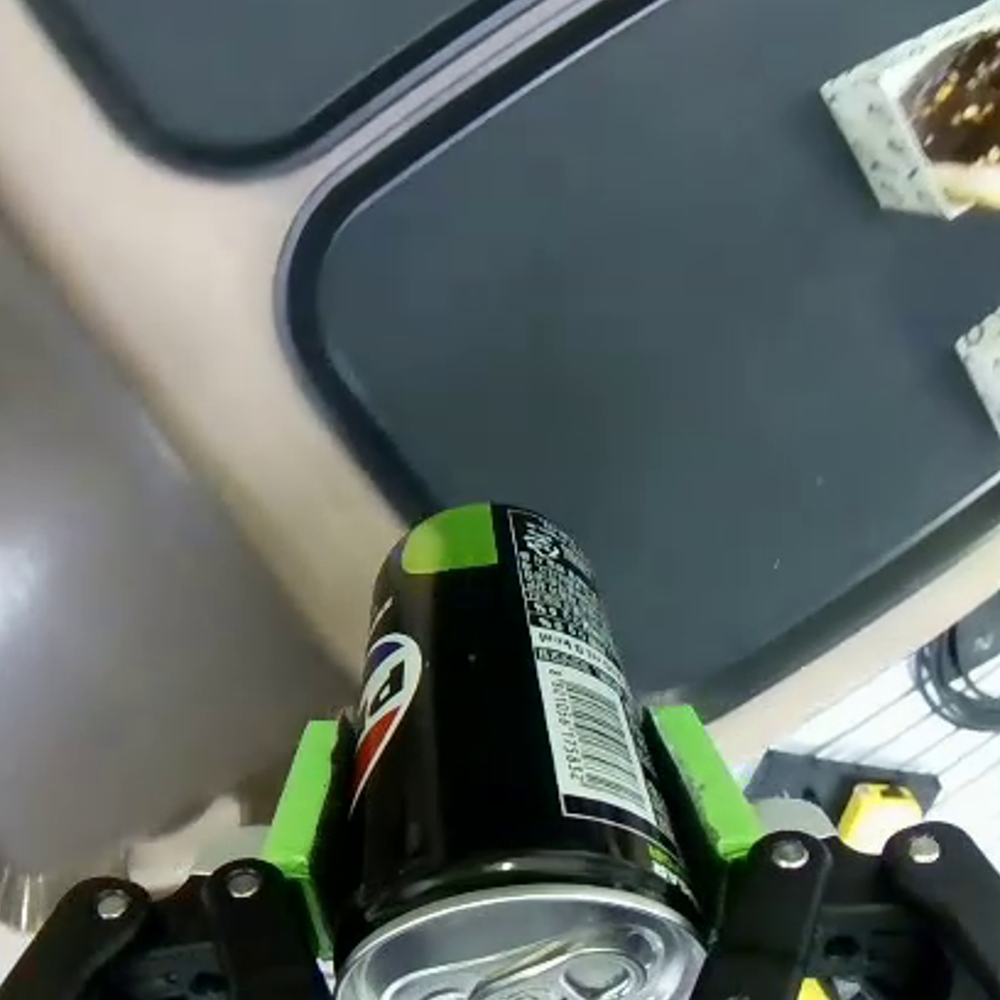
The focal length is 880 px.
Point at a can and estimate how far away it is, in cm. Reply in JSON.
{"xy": [523, 912], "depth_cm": 9.2}
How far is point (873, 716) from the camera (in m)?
0.575
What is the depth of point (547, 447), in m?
0.336
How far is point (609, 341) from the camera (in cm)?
32.1
